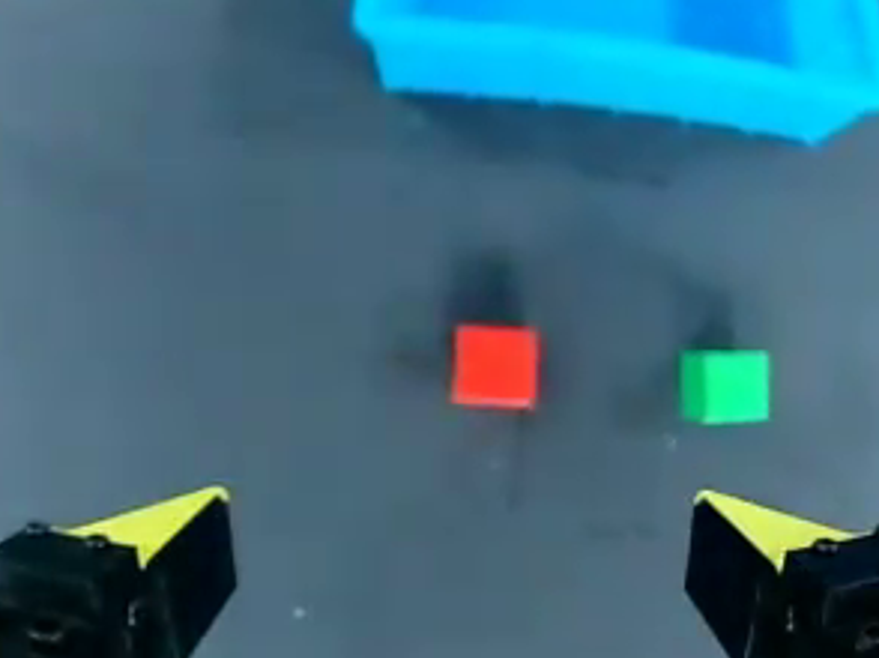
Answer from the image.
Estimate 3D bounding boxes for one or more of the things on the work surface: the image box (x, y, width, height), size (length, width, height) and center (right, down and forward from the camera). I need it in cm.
1. green cube: [682, 350, 89, 75], [3.4, 2.9, 2.9], [12.2, 2.7, 25.8] cm

